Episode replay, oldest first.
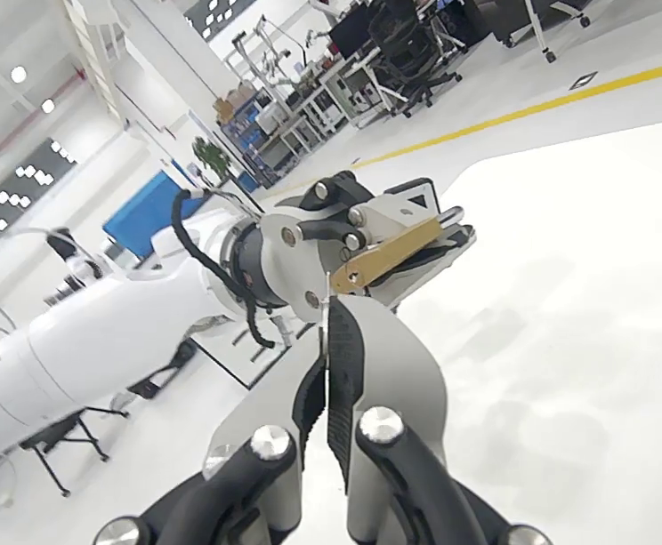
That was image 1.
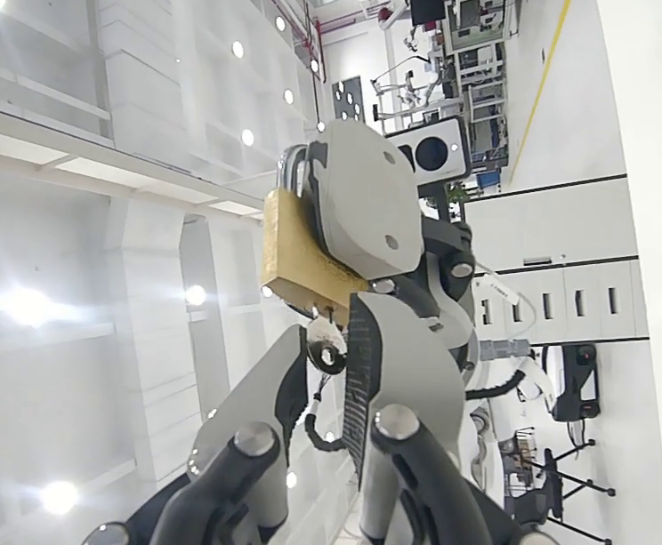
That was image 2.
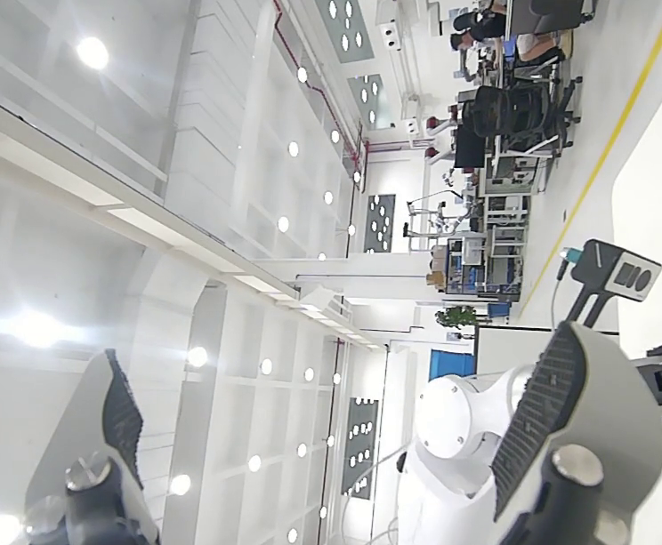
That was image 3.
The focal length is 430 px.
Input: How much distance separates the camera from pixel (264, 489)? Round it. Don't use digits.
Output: Five hundred twenty-six centimetres
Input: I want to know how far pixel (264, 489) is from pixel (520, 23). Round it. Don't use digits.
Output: Five hundred seventy centimetres
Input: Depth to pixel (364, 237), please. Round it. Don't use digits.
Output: Six hundred ninety-four centimetres
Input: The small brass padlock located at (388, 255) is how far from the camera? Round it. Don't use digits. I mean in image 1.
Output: Seventeen centimetres
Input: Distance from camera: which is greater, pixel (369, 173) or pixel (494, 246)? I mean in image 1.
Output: Pixel (369, 173)
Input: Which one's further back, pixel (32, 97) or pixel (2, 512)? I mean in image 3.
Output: Pixel (32, 97)
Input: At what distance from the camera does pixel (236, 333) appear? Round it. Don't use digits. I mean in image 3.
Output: Five hundred fourteen centimetres
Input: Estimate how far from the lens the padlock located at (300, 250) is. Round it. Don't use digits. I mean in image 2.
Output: Thirteen centimetres
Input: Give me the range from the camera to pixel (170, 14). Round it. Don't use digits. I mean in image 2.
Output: Four hundred eighty-one centimetres
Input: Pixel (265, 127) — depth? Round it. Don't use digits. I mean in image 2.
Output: Six hundred eleven centimetres
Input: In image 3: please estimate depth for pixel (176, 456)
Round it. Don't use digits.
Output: Four hundred twenty centimetres
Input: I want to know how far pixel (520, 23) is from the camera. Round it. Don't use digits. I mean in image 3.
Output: Three hundred eighty-one centimetres
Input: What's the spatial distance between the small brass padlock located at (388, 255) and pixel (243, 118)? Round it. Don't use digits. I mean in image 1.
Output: Five hundred seventy-six centimetres
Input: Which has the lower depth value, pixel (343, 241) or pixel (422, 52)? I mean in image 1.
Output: Pixel (343, 241)
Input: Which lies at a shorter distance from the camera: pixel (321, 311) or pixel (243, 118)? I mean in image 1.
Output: Pixel (321, 311)
